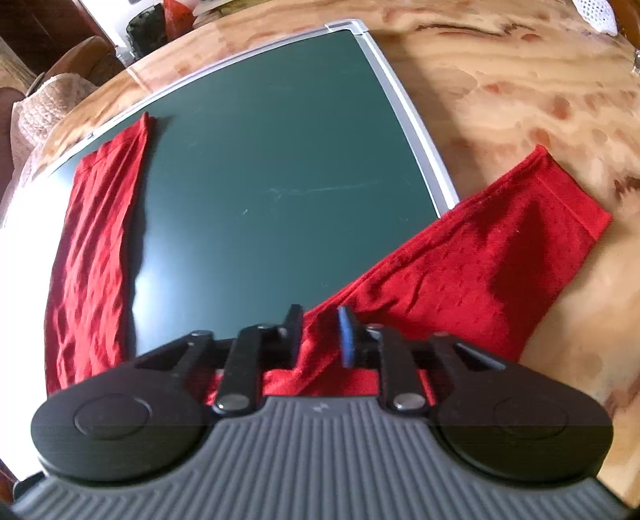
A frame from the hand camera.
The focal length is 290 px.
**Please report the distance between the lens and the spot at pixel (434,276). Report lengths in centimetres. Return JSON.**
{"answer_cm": 14.5}

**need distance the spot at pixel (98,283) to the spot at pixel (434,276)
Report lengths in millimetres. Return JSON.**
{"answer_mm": 276}

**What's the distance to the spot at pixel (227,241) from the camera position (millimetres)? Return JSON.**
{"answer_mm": 204}

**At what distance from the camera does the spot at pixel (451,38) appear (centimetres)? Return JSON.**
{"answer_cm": 27.6}

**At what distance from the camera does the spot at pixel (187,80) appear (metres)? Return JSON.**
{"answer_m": 0.292}

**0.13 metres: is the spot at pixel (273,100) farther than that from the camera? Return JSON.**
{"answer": true}

